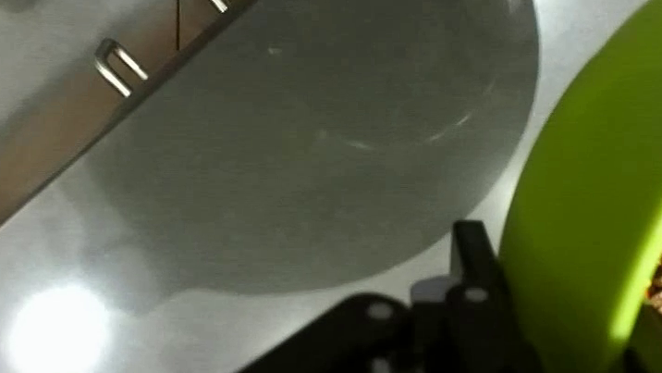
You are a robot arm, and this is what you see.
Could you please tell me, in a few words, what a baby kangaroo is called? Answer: It's called a joey
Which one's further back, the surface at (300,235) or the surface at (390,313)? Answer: surface at (300,235)
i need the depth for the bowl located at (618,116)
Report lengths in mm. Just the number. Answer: 115
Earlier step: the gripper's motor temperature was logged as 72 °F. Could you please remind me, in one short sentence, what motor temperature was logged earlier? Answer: The logged motor temperature was 72 °F.
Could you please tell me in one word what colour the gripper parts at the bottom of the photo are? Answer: Black
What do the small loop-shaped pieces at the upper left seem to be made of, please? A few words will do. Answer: Shiny, silvery metal
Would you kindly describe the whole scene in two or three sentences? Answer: A close-up view shows a pale grey surface with a large, rounded darker patch across it and a bright glare at the lower left. A curved green object that looks like a bowl is on the right, with parts of the gripper next to it. At the upper left there is a brownish strip with small, shiny loop-shaped pieces.
